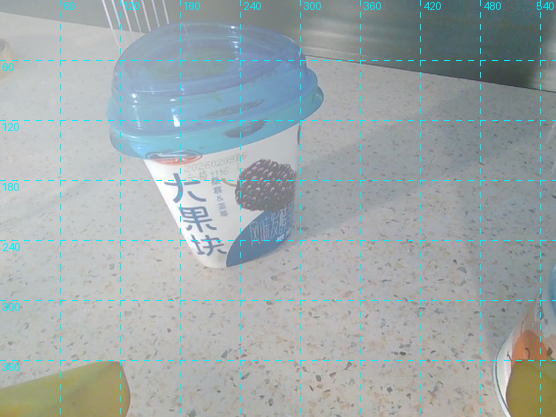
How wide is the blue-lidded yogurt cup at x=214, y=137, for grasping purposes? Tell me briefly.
To grasp the blue-lidded yogurt cup at x=214, y=137, the gripper must open about 8.9 cm.
